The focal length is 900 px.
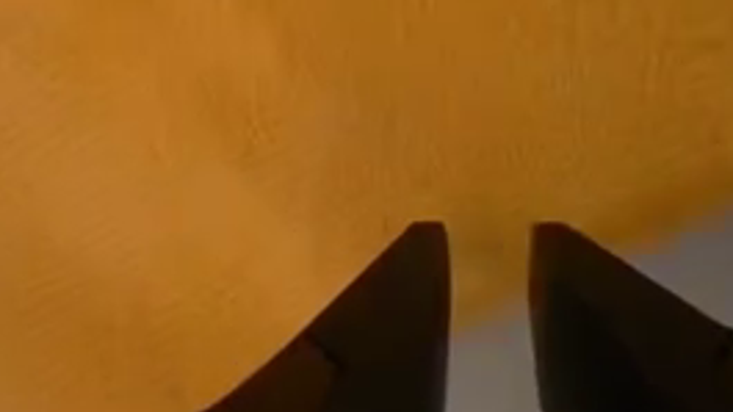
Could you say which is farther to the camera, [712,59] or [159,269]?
[159,269]

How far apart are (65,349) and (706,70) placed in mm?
97

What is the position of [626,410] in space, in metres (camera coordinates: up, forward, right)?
(-0.017, 0.074, 0.021)

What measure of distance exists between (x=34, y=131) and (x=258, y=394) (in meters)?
0.071

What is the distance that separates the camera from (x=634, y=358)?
0.071 meters

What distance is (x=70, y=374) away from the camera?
0.446ft

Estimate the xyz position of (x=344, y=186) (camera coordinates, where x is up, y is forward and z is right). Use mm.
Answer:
(3, 118, -3)

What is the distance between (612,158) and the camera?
11.1 cm

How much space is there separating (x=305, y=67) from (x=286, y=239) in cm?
2.4

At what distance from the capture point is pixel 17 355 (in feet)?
0.446

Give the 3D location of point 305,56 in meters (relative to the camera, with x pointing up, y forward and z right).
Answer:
(0.019, 0.113, -0.008)

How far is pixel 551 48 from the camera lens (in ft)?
0.352

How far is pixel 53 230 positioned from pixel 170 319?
20mm

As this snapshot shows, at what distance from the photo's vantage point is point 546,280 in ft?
0.314

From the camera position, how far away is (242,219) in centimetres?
12.2

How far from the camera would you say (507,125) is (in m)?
0.112

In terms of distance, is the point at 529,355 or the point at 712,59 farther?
the point at 529,355

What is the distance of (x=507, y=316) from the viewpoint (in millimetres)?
123

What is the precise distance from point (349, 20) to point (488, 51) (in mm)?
18
